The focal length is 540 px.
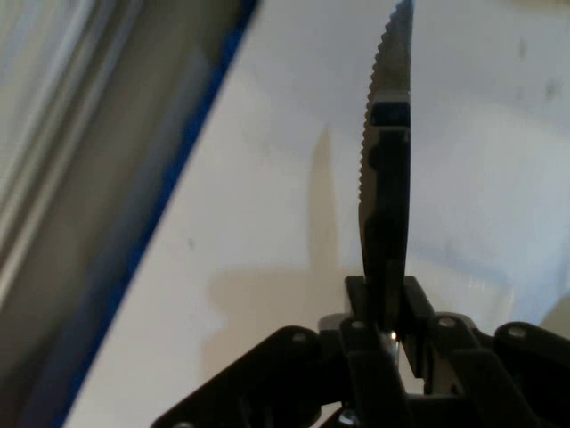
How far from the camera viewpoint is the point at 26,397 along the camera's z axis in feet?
1.239

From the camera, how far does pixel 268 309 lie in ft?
1.100

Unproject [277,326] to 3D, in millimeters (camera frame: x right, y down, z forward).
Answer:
(-5, 70, 333)

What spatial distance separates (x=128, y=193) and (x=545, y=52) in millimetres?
275

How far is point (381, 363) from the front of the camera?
4.41 inches

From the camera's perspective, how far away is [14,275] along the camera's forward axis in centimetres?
38.3

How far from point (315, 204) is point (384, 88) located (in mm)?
195

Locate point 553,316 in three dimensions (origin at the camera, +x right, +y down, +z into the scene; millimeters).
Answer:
(146, 56, 296)

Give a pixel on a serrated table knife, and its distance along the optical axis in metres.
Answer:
(386, 170), 0.143 metres

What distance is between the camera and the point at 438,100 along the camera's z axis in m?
0.324

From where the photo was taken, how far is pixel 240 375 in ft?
0.385

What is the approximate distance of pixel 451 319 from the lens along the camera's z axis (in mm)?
140

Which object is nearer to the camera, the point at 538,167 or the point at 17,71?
the point at 538,167

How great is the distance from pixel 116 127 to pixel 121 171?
3.2 centimetres

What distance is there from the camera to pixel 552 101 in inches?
12.12

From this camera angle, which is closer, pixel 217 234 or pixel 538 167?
pixel 538 167

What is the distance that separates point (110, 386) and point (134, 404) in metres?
0.020

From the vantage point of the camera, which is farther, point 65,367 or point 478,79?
point 65,367
